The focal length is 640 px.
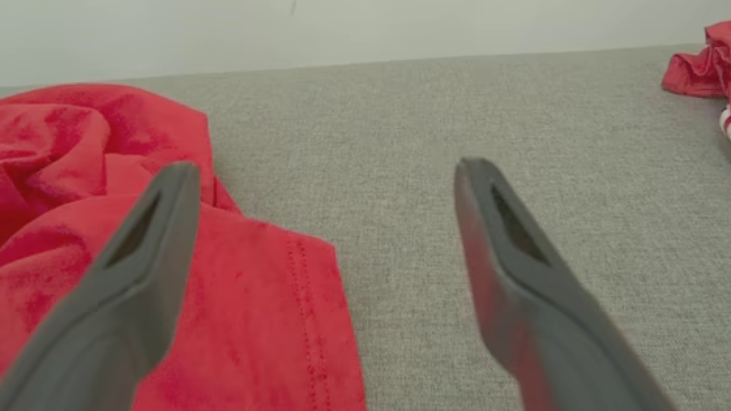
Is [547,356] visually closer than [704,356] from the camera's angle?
Yes

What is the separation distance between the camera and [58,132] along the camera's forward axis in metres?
0.311

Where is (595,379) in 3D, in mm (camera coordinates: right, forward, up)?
(25, 72, -19)

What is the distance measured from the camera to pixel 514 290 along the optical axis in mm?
85

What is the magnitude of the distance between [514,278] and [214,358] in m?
0.157

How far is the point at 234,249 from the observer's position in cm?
24.7

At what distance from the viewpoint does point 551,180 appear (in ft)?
1.039

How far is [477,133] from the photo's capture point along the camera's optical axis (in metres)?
0.362

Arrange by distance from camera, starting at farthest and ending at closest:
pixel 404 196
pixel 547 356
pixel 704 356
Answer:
pixel 404 196 → pixel 704 356 → pixel 547 356

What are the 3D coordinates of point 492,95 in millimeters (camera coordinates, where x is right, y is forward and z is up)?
(81, 407, 71)

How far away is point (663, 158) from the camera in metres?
0.326

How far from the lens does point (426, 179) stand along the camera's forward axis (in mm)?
325

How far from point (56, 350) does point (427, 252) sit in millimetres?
218

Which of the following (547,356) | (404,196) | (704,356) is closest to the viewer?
(547,356)

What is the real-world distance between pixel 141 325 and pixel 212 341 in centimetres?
14.5

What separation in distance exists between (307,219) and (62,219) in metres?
0.108

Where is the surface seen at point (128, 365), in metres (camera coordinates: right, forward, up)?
(-0.030, 0.080, -0.020)

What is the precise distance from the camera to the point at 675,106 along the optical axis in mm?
375

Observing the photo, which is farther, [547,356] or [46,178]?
[46,178]

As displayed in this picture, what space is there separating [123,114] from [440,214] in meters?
0.171

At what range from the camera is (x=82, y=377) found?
7.0cm

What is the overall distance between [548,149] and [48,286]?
0.248 meters
